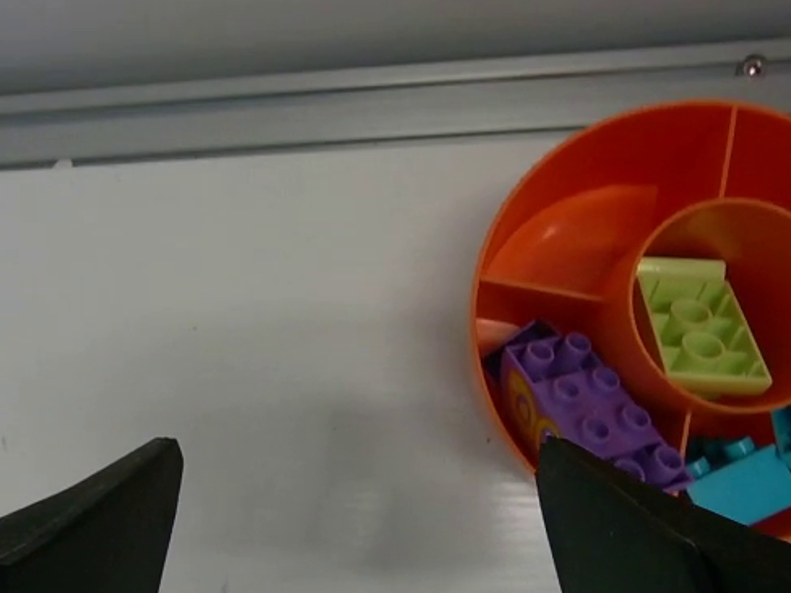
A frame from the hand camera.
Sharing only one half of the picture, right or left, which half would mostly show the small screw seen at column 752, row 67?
right
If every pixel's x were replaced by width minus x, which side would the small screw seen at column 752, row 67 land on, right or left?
left
